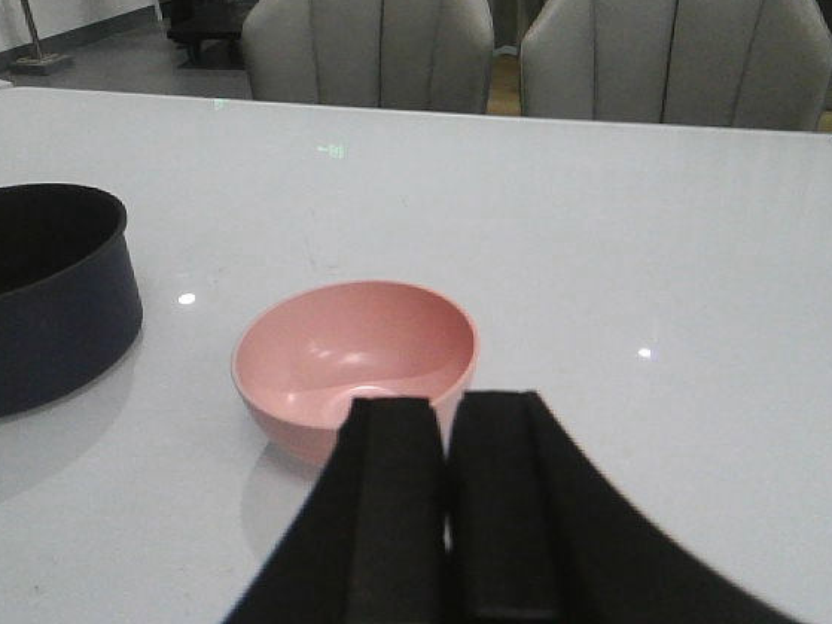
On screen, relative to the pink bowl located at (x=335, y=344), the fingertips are lower.
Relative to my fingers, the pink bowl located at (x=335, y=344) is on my left.
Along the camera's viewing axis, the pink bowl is 456mm out.
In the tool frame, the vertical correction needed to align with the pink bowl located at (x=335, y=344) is 145mm down.
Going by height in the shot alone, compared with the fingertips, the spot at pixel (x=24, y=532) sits lower.
